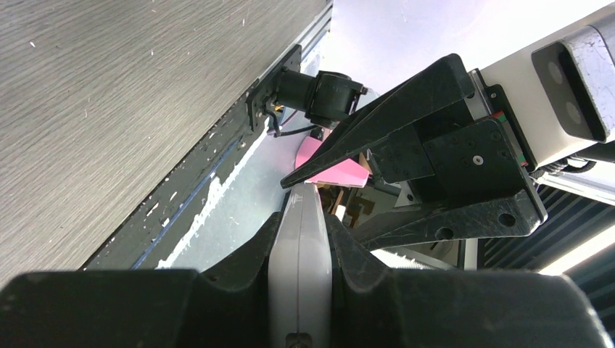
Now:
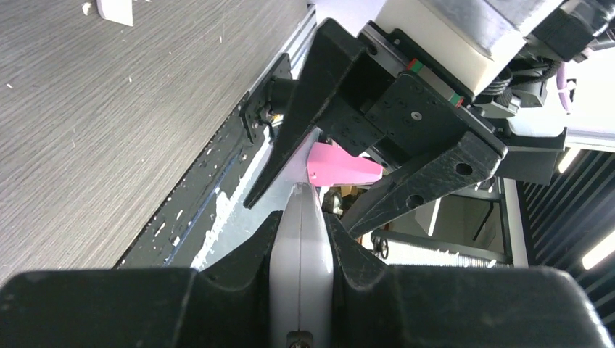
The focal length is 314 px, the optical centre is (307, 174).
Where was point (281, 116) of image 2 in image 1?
[285, 109]
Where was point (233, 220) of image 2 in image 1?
[221, 206]
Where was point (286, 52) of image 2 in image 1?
[299, 44]
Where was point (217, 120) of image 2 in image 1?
[224, 104]
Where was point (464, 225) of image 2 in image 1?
hidden
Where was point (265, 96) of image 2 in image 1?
[273, 85]
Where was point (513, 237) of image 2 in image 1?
[468, 252]
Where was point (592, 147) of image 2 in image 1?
[559, 186]
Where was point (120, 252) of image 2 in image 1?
[111, 229]
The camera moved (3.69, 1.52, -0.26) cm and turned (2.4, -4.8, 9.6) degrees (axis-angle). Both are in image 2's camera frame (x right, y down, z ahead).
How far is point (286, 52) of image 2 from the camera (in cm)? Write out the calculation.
Same point in image 1: (299, 44)
Lens distortion: small
With the camera's turn undone = (299, 44) rotated by (-2.4, 4.8, -9.6) degrees = (305, 60)
Disparity in x = 305 − 286 = 19 px
Pixels from centre = 305 − 307 = -2 px
Depth = (focal length × move right − pixels from centre × move ahead) / disparity = (314 × 3.69 − (-2) × (-0.26)) / 19 = (1158.66 − 0.52) / 19 = 1158.14 / 19 = 61.0 cm
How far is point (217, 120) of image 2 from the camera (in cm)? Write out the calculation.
Same point in image 1: (224, 104)
Lens distortion: small
With the camera's turn undone = (224, 104) rotated by (-2.4, 4.8, -9.6) degrees = (243, 131)
Disparity in x = 243 − 217 = 26 px
Pixels from centre = 243 − 307 = -64 px
Depth = (focal length × move right − pixels from centre × move ahead) / disparity = (314 × 3.69 − (-64) × (-0.26)) / 26 = (1158.66 − 16.64) / 26 = 1142.02 / 26 = 43.9 cm
